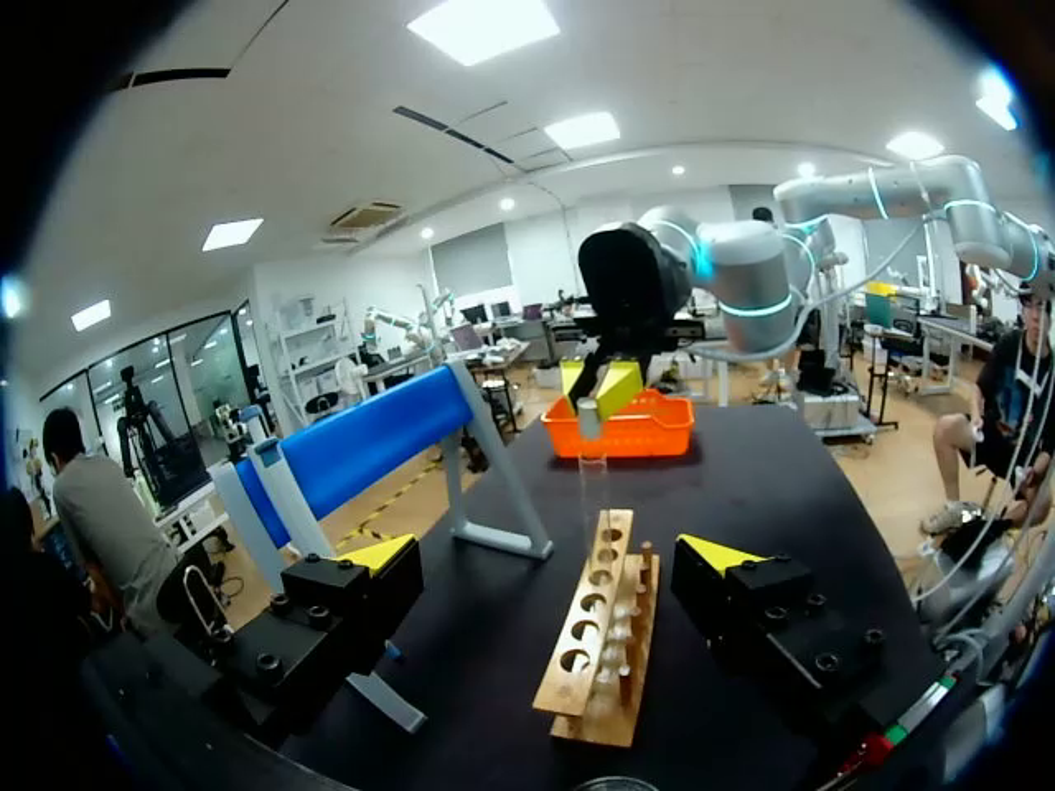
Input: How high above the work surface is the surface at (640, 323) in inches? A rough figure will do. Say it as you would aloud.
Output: Twelve inches.
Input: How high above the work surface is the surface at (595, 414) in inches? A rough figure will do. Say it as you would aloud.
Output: Ten inches.
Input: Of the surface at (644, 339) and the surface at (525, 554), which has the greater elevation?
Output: The surface at (644, 339).
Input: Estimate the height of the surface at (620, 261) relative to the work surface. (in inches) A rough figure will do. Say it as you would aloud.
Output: Fourteen inches.
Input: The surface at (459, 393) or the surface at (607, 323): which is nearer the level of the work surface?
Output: The surface at (459, 393).
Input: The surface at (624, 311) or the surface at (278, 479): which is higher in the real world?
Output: The surface at (624, 311).
